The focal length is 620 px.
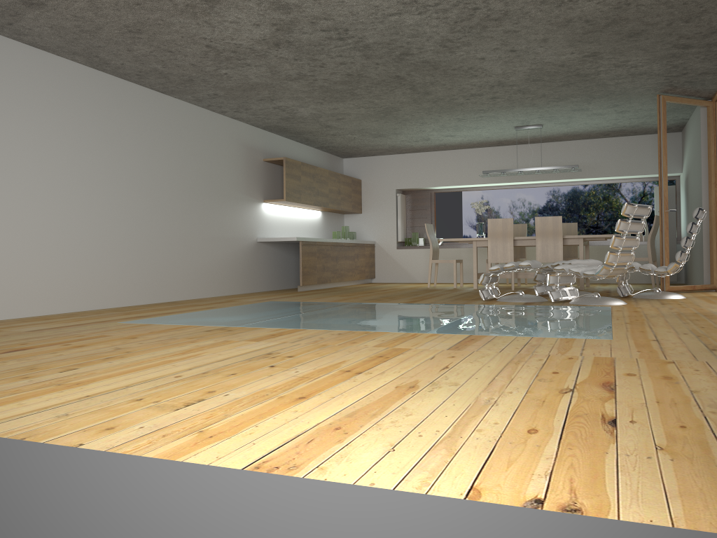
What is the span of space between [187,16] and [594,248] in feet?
26.0

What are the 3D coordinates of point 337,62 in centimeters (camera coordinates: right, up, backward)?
(-21, 188, -623)

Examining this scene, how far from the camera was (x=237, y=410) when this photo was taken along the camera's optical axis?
2.03 metres

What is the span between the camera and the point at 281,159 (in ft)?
30.4

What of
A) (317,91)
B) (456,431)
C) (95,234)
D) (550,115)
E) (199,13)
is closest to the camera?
(456,431)

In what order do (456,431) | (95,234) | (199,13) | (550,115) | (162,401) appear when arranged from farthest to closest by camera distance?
(550,115) > (95,234) > (199,13) > (162,401) > (456,431)

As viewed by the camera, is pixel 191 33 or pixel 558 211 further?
pixel 558 211

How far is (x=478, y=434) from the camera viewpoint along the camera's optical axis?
171 cm

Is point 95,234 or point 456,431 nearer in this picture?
point 456,431

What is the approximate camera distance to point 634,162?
1029 cm

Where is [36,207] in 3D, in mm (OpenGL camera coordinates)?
(-2930, 388, -5653)

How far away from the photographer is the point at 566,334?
3832 millimetres

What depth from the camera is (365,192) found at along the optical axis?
12081 mm

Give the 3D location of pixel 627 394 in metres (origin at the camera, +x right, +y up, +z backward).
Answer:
(0.95, -0.51, -2.19)

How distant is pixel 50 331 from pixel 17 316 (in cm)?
135

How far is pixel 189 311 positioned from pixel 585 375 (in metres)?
4.25

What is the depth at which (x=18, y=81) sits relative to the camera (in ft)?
18.1

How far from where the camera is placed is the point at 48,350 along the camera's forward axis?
345cm

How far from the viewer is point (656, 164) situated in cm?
1018

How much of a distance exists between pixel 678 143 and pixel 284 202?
5.44 m

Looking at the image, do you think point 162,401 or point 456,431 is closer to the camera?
point 456,431

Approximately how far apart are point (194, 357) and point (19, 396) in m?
0.94

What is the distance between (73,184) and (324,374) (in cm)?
447
